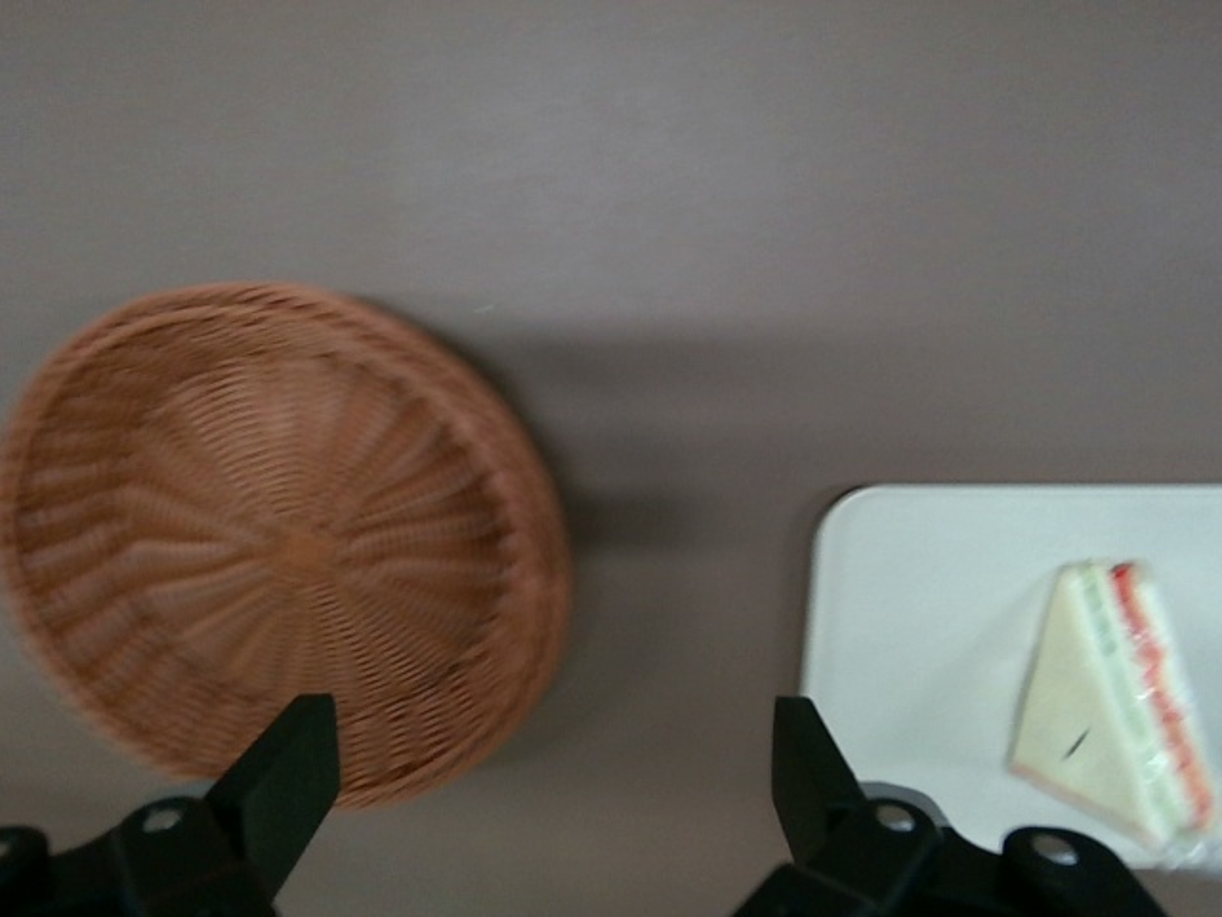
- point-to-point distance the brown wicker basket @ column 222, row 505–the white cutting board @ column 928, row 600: 16 inches
